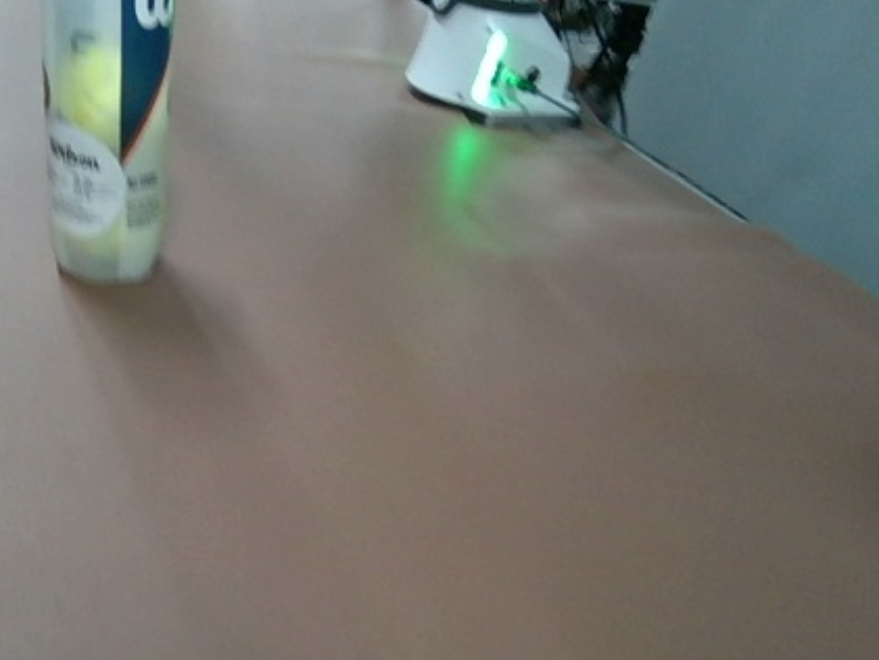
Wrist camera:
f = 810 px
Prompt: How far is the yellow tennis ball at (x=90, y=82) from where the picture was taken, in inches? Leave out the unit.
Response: 17.7

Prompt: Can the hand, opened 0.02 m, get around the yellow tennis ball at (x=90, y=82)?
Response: no

